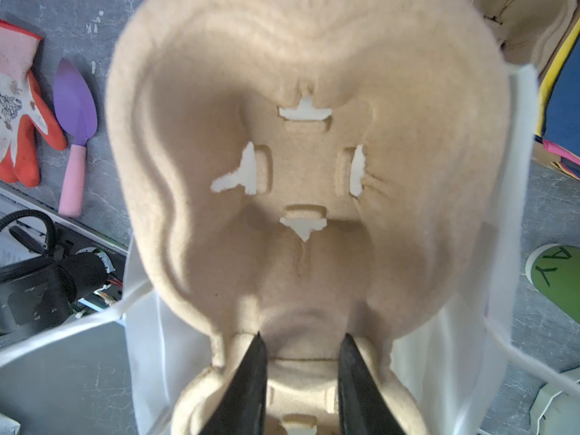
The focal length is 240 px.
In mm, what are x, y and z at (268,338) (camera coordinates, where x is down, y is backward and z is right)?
(39, -86, -7)

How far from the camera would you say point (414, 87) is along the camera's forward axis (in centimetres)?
6.3

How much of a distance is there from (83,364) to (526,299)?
29.39 inches

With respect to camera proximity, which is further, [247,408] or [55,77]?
[55,77]

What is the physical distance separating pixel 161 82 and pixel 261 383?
0.082 m

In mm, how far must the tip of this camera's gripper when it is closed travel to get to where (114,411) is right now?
606

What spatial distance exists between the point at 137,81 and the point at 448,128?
7.8cm

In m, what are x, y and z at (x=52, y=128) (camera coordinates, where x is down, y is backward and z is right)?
(-0.127, -0.382, -0.359)

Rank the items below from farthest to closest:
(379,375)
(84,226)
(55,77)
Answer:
(84,226) > (55,77) > (379,375)

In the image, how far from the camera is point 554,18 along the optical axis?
0.217 m

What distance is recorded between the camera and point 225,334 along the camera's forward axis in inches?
3.54

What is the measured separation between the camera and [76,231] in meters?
0.426

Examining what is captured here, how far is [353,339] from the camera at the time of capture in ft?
0.281

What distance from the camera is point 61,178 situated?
0.415 m

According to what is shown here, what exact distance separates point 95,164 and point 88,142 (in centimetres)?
3.2

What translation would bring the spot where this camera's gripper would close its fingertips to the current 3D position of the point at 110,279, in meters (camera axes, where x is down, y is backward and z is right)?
(0.046, -0.320, -0.296)

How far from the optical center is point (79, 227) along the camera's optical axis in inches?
16.69

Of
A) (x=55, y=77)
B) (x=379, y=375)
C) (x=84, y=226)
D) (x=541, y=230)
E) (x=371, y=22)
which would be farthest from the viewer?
(x=84, y=226)

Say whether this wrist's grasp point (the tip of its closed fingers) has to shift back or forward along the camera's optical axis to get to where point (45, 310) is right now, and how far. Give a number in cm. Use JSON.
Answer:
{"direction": "forward", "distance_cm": 21.2}

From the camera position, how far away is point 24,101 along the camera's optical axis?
0.378 m

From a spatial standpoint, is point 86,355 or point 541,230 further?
point 86,355

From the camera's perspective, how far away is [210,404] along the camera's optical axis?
0.312 feet

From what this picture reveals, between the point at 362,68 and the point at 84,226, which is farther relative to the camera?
the point at 84,226

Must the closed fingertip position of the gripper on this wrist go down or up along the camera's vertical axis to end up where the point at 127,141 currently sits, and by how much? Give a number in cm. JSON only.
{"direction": "up", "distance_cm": 6.6}

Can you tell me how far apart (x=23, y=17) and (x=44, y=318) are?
0.408 meters

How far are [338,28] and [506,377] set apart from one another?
19.62 inches

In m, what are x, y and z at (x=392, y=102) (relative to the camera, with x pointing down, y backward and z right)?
(-0.032, -0.069, 0.030)
